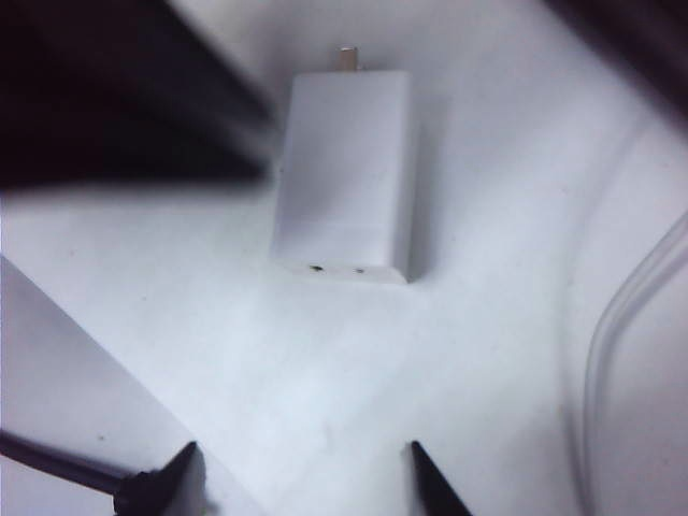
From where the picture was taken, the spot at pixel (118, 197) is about 22.1 cm away.
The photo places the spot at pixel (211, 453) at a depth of 18.4 cm.
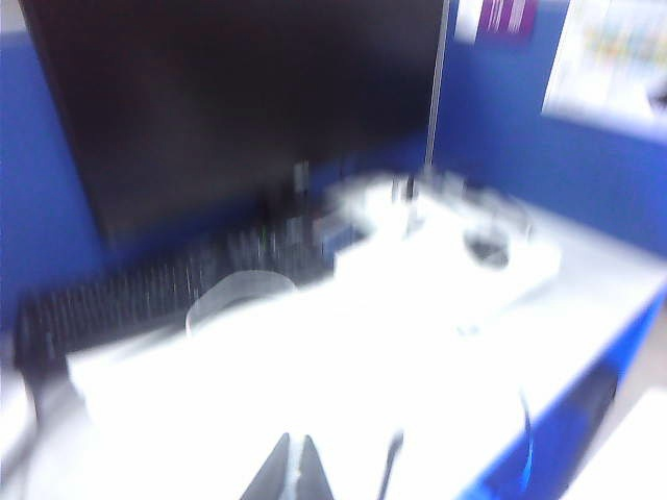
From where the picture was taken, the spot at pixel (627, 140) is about 86.0 cm away.
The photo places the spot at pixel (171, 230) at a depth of 78.4 cm.
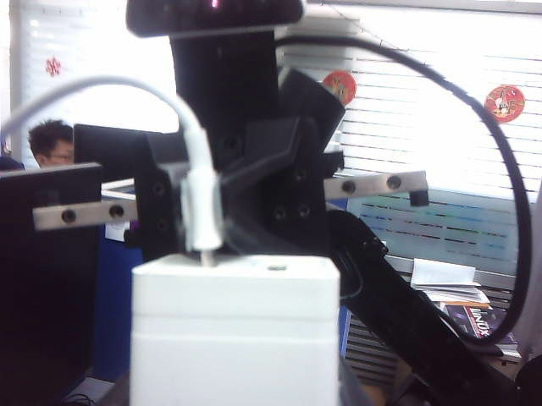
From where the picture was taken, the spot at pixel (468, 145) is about 143.5 cm away.
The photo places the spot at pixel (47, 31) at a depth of 170.7 cm.
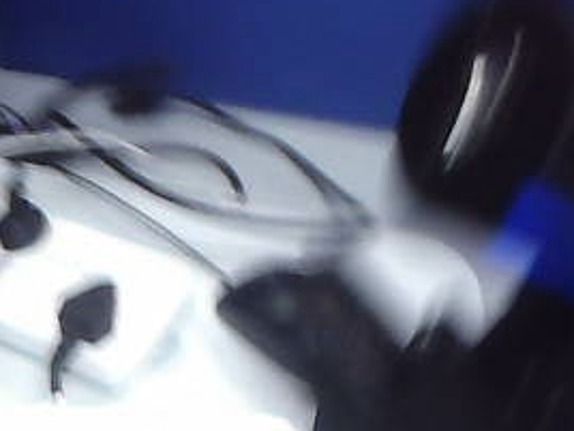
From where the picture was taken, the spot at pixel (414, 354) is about 30.6 cm away.
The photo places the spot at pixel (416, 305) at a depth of 62.8 cm.
